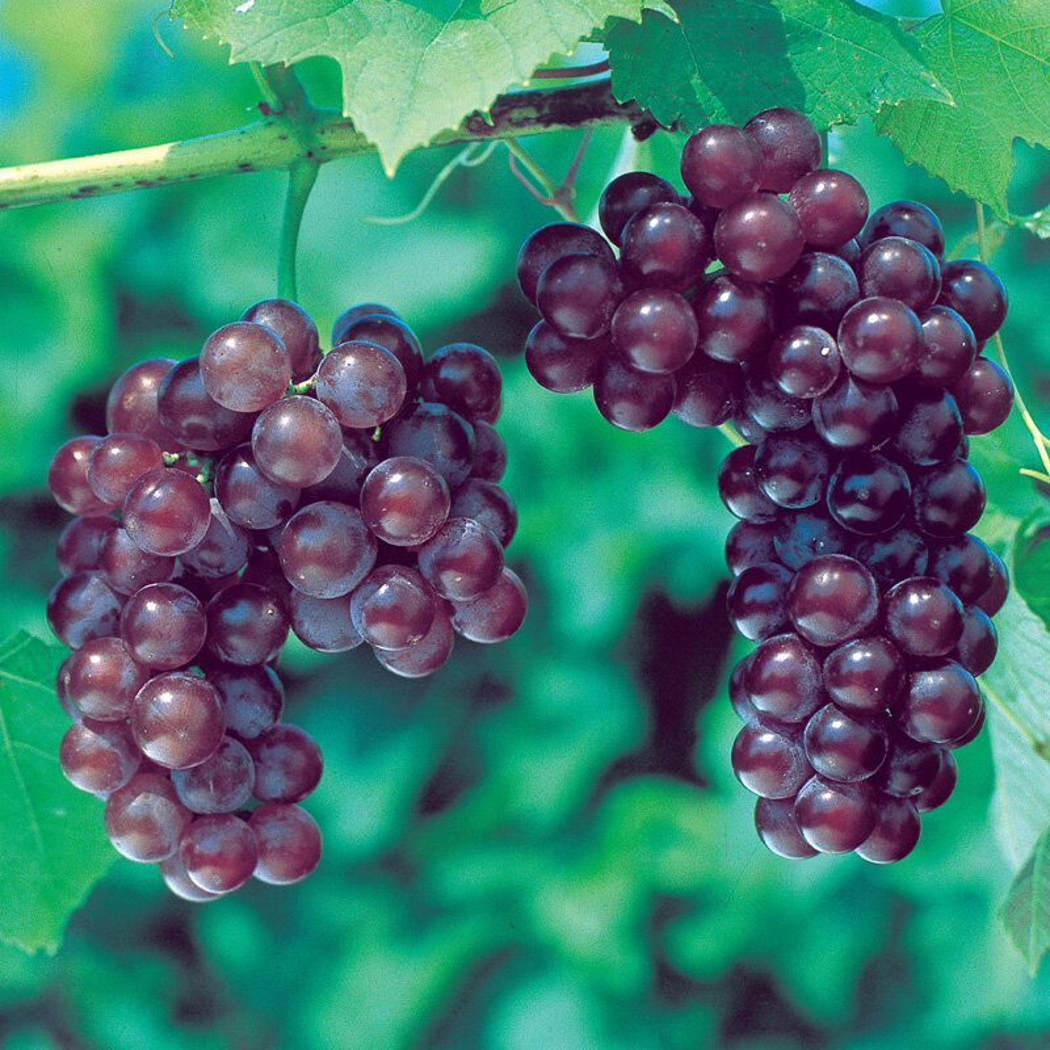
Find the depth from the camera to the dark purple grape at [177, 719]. 11.4 inches.
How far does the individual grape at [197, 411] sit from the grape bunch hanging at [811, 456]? 4.5 inches.
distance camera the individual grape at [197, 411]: 11.5 inches.
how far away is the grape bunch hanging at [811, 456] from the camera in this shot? 11.6 inches.
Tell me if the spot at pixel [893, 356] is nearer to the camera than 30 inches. Yes.
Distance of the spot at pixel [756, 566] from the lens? 12.3 inches.
